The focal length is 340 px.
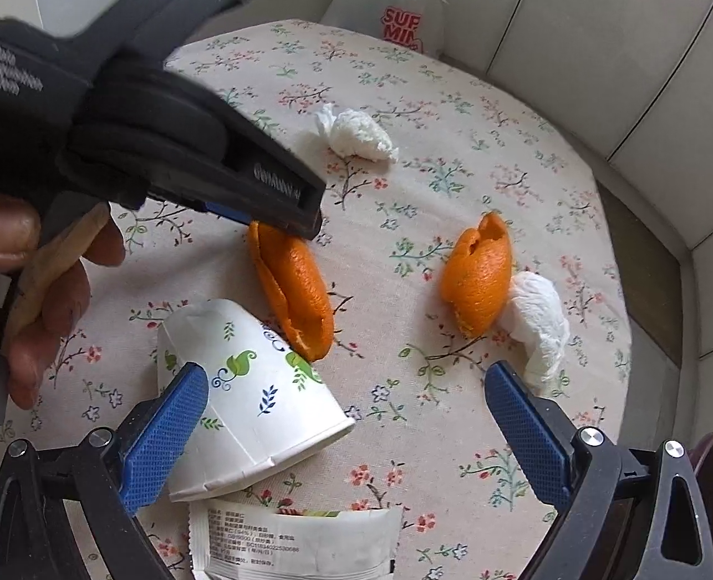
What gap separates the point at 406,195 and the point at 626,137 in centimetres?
81.0

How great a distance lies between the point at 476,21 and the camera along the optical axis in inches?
24.23

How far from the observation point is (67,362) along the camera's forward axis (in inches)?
5.60

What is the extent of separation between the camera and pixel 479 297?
17.6 centimetres

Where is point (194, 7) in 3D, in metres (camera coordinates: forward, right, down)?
(0.056, -0.040, -0.070)

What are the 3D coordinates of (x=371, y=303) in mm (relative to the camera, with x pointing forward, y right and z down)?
(195, 9, 8)

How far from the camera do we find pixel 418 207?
23.2cm

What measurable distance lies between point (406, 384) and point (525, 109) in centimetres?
36.9

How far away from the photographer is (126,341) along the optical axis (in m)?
0.157

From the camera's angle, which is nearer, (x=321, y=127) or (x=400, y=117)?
(x=321, y=127)

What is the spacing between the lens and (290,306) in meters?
0.164

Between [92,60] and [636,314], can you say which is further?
[636,314]

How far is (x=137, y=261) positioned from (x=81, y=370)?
0.076 m

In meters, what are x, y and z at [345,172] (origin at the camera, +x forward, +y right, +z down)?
(0.236, -0.008, -0.084)

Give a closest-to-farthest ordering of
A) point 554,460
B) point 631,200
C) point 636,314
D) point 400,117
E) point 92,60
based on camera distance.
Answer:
1. point 92,60
2. point 554,460
3. point 400,117
4. point 636,314
5. point 631,200

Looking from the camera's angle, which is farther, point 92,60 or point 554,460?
point 554,460

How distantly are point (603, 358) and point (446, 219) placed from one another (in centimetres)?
16.6

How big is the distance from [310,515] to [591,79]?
940mm

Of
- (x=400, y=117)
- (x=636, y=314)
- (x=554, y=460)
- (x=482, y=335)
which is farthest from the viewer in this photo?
(x=636, y=314)

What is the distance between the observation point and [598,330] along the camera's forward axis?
22.0cm

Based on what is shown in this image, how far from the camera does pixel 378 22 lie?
1.891 ft

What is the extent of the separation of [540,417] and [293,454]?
8.4 centimetres

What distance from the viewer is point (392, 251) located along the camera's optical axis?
213 mm
